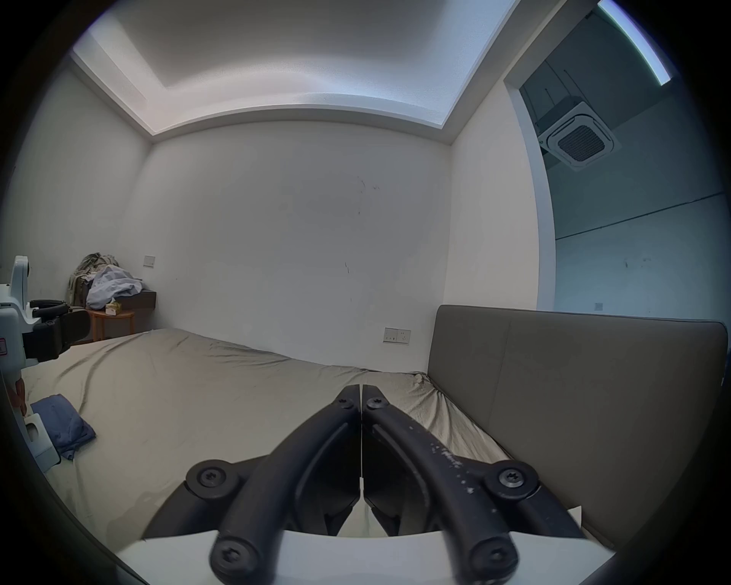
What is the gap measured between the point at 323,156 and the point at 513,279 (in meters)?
1.485

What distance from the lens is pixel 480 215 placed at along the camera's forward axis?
1045 mm

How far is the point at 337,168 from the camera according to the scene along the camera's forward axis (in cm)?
140.0

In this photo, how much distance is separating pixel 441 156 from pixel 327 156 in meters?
0.909

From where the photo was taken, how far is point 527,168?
2.106 feet

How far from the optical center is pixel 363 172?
4.639 ft

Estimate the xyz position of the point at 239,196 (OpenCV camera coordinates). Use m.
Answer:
(-0.946, -0.726, 1.335)

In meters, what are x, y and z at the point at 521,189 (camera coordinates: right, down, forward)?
(0.667, -0.445, 0.698)

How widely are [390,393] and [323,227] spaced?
1.099 metres

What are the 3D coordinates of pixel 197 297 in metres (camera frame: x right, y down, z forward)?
(-1.261, 0.033, 1.293)

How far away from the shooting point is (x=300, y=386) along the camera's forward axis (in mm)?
950

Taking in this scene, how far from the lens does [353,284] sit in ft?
4.565

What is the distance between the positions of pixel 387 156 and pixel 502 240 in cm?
109.5

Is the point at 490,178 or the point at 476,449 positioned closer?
the point at 476,449

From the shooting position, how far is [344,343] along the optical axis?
137.8cm

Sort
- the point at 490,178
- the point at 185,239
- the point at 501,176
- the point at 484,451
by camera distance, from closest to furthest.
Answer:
1. the point at 484,451
2. the point at 501,176
3. the point at 490,178
4. the point at 185,239

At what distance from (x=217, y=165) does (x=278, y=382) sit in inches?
69.11

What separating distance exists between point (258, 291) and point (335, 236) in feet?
2.099

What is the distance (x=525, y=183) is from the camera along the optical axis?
671mm

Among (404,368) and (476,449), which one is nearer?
(476,449)

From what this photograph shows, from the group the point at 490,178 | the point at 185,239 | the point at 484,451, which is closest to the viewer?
the point at 484,451

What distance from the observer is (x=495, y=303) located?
2.807ft

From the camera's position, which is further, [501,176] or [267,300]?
[267,300]
